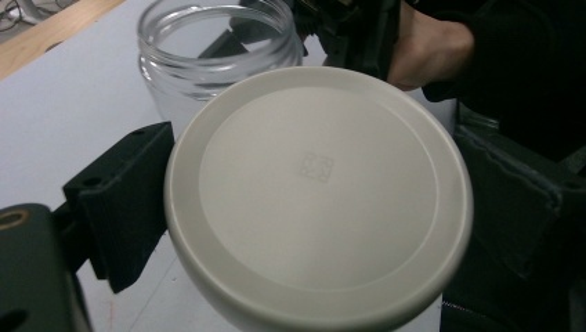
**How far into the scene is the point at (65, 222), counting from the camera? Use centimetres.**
6.1

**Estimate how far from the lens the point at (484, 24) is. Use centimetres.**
23.0

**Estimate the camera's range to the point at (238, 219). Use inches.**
2.7

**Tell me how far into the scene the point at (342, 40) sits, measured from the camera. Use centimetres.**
16.6

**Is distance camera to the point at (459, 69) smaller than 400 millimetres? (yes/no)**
yes

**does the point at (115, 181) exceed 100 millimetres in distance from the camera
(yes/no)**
no

